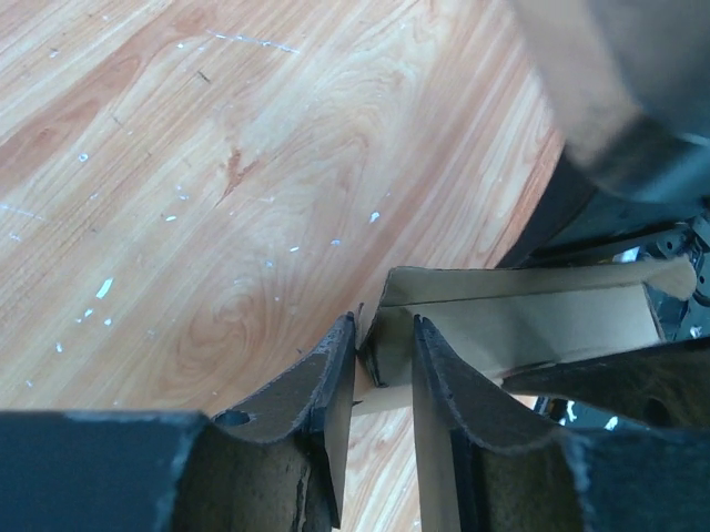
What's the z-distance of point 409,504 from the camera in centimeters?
about 22.4 cm
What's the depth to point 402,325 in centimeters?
about 14.6 cm
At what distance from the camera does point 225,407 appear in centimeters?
about 20.2 cm
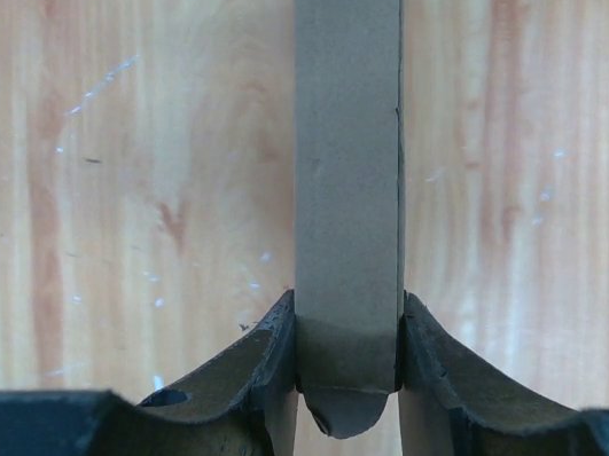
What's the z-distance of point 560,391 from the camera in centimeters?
about 19.5 cm
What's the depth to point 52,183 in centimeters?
about 23.8 cm
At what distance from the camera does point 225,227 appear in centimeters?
about 22.2 cm
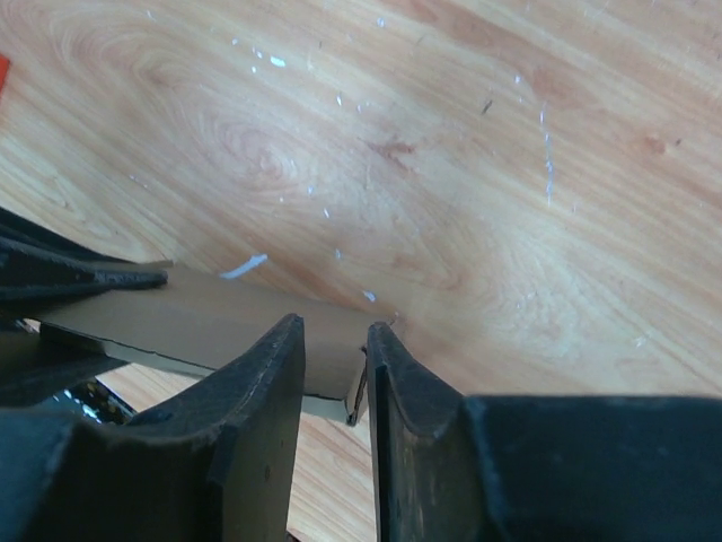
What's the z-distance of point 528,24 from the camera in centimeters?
about 21.0 cm
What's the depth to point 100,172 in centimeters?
about 27.2 cm
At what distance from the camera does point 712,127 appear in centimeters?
about 19.8 cm
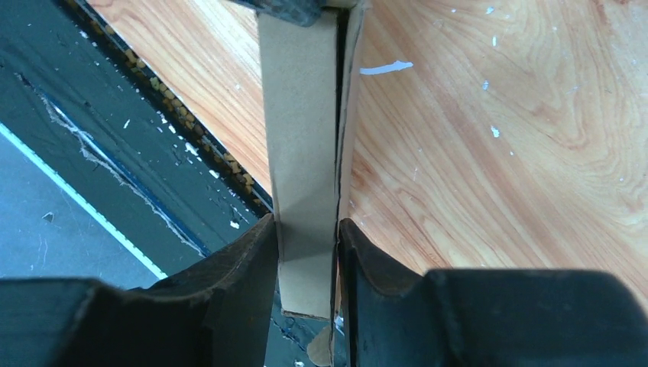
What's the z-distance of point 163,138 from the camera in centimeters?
about 23.1 cm
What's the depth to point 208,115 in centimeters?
about 21.4 cm
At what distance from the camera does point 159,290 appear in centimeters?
about 6.8 cm
